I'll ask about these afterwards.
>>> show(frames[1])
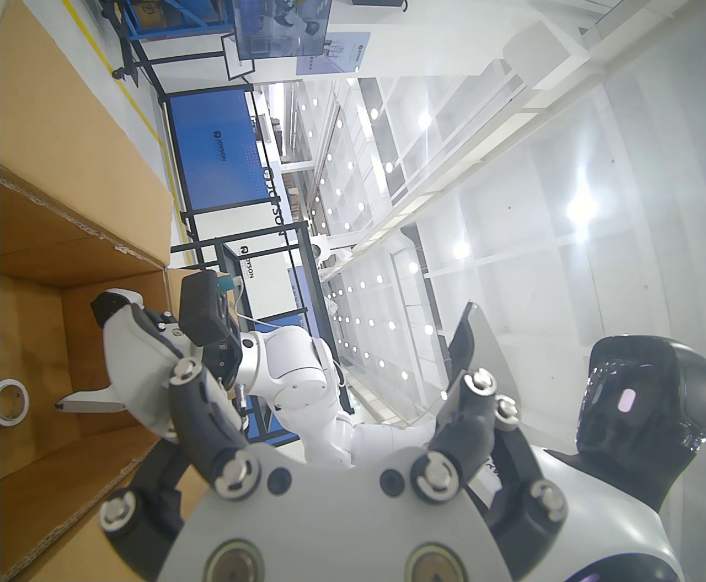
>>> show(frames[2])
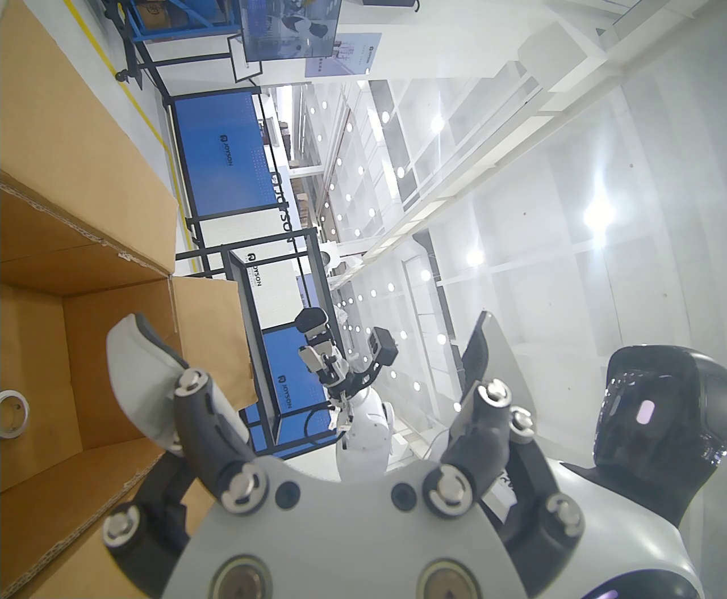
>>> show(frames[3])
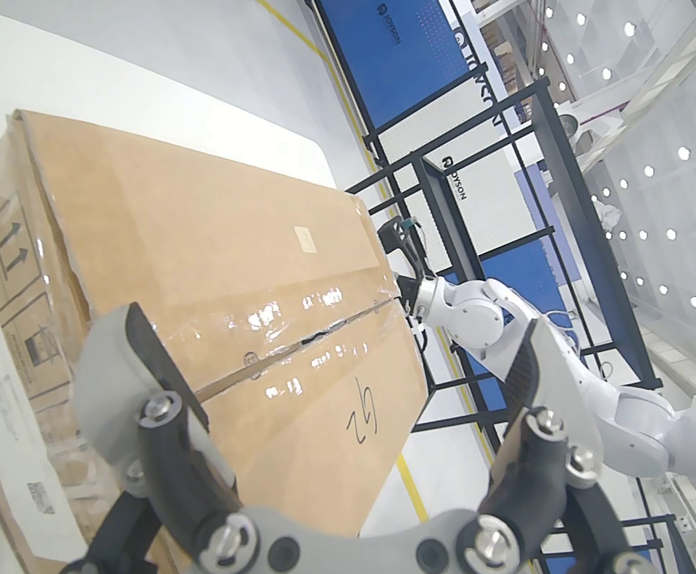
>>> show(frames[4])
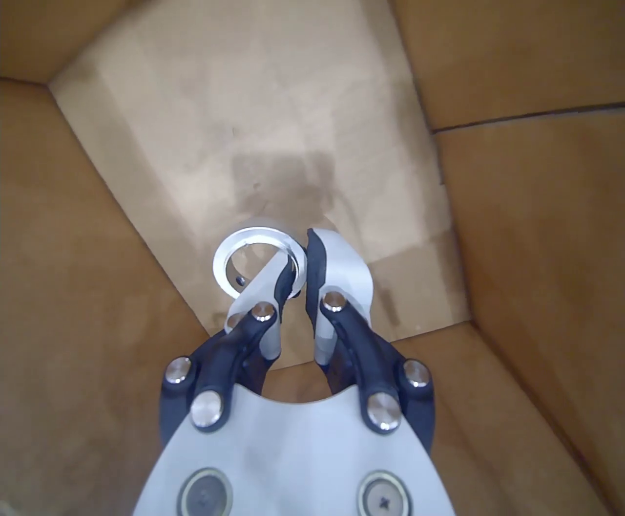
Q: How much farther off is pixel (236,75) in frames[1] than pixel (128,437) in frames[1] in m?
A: I'd say 2.33m.
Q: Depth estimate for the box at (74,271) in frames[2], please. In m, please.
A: The depth is 0.30m.
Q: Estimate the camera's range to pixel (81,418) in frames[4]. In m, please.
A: That's 0.11m.
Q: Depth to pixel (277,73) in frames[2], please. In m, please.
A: The camera is 2.77m from pixel (277,73) in frames[2].
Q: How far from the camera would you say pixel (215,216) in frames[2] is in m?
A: That's 3.12m.
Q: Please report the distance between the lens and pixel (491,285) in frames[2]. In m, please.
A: Approximately 4.50m.
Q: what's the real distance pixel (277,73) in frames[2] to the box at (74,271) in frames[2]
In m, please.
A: 3.48m or so.
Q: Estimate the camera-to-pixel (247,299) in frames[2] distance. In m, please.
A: About 1.25m.
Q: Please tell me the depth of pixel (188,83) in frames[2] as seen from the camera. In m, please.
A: Estimated at 2.97m.
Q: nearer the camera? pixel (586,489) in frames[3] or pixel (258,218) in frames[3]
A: Pixel (586,489) in frames[3] is the nearer one.
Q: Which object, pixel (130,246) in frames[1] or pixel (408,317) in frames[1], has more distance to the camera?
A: Pixel (408,317) in frames[1] is deeper.
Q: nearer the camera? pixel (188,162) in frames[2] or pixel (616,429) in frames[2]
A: Pretty sure it's pixel (616,429) in frames[2].
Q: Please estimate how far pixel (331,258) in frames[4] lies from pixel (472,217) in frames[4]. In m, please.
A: The distance is about 0.09m.
